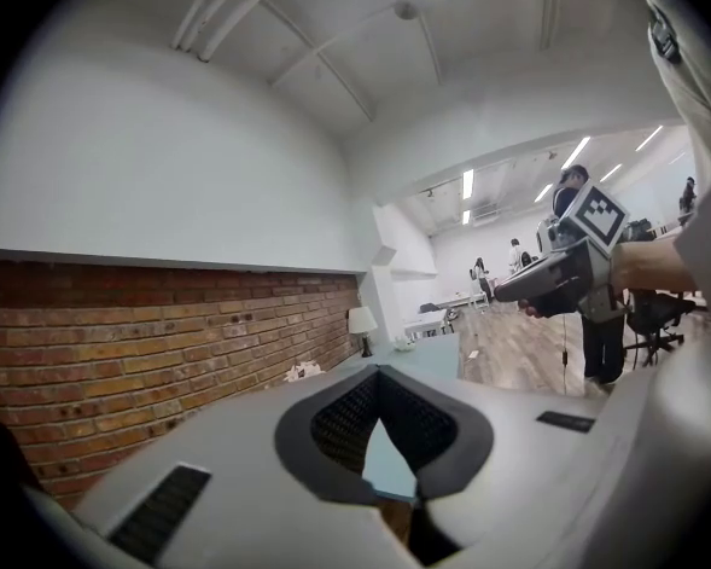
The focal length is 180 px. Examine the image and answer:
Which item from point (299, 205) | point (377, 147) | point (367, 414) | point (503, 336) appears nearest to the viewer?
point (367, 414)

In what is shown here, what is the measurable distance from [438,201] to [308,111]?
341.3 centimetres

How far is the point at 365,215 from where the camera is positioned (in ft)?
5.372

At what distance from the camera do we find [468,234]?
190.21 inches

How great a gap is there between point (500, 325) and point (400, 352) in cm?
300.0

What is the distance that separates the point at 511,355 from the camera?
1.738 meters

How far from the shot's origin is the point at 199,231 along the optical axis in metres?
0.573

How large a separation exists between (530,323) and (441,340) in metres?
2.731

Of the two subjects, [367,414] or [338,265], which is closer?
[367,414]

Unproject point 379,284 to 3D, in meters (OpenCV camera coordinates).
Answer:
(0.223, 0.000, 1.670)

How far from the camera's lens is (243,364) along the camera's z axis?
2.393 feet

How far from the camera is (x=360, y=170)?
1713 mm

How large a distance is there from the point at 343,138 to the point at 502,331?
380.0cm

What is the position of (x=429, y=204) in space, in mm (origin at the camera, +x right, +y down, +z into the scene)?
(1720, -1877, 3859)

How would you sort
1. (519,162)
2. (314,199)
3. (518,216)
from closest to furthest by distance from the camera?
(314,199), (519,162), (518,216)

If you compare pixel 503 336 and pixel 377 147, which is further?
pixel 503 336

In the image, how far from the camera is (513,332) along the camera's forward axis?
2329mm

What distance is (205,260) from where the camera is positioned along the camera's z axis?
58.3 centimetres

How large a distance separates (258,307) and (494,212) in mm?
6240

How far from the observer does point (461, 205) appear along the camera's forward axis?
413.9 cm

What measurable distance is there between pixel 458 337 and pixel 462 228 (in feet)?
16.569

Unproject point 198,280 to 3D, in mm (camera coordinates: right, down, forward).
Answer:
(-666, -9, 649)
